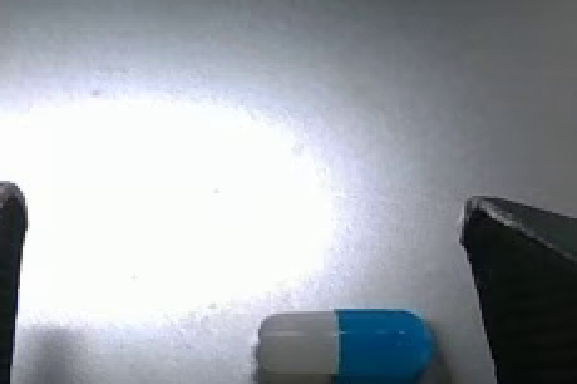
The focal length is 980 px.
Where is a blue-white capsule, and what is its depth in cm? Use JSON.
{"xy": [312, 350], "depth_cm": 11.6}
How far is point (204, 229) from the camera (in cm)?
12.5
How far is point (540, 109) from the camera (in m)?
0.134
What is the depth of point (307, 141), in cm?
13.1
